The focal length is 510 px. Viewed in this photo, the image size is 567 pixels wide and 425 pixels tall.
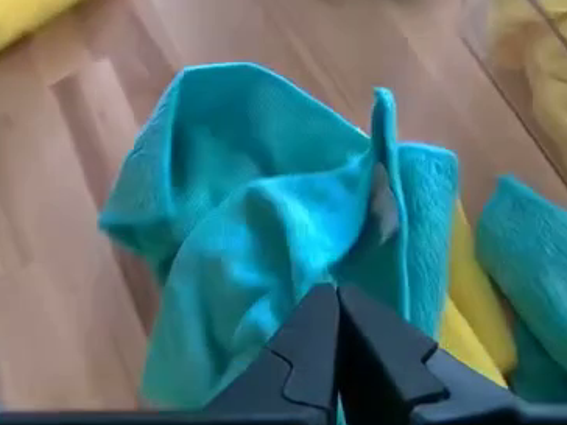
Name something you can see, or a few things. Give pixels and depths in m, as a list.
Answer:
- teal towel (270, 210): 0.236 m

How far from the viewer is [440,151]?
0.810ft

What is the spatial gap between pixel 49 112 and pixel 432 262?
0.271 m

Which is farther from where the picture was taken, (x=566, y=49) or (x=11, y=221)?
(x=11, y=221)

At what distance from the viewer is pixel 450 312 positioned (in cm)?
23.6

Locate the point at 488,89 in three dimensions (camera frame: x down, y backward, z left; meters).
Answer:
(-0.074, -0.302, -0.124)

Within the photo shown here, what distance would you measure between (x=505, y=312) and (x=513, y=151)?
3.83 inches

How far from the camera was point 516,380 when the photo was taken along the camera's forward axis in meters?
0.235

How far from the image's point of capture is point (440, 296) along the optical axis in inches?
8.94

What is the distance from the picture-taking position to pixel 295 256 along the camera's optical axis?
0.217m

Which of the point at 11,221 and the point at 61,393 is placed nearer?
the point at 61,393

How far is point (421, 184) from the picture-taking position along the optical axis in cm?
23.6

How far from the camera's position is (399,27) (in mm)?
324

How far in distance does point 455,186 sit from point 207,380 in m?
0.151

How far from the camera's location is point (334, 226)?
0.783 feet

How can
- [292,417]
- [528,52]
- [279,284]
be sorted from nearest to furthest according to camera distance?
[292,417] < [279,284] < [528,52]

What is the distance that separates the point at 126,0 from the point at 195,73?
0.152m

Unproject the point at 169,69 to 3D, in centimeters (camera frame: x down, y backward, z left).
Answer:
(-9.6, -34.2, 7.6)
